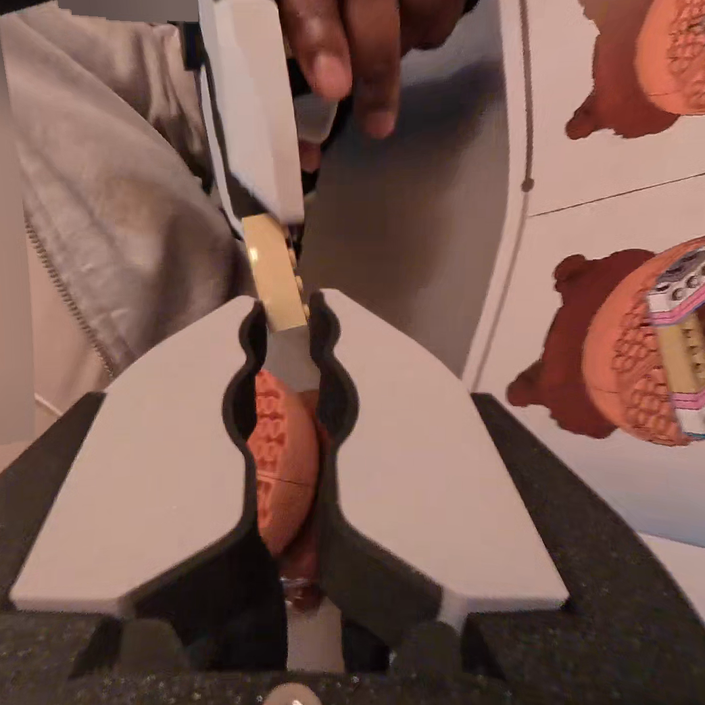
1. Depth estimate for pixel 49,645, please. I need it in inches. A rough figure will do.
Roughly 2 in.
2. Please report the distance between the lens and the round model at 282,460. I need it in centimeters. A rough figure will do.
Roughly 18 cm.
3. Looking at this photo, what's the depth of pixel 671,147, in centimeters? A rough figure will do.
Roughly 17 cm.
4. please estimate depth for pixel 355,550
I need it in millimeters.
Roughly 70 mm.
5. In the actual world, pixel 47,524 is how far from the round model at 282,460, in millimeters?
Roughly 111 mm.
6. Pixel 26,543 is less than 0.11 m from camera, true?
Yes.
